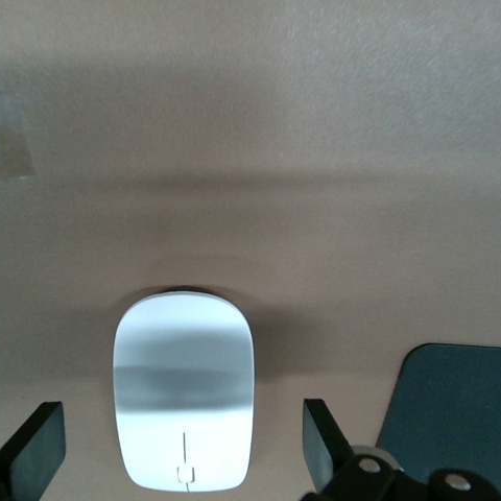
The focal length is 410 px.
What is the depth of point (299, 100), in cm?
14.2
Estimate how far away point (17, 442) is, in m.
0.12
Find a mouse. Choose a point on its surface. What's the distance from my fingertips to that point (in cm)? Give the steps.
Where the fingertips would meet: at (185, 408), depth ~ 16.4 cm
Mouse: at (183, 352), depth ~ 17.0 cm
Ahead = object depth - fingertip depth = 17.0 - 16.4 = 0.6 cm
Right of the fingertips ~ -0.1 cm
Down from the fingertips ~ -2.1 cm
Distance = sqrt(ahead**2 + right**2 + down**2) = sqrt(0.6**2 + (-0.1)**2 + (-2.1)**2) = 2.2 cm
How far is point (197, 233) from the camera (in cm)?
16.1
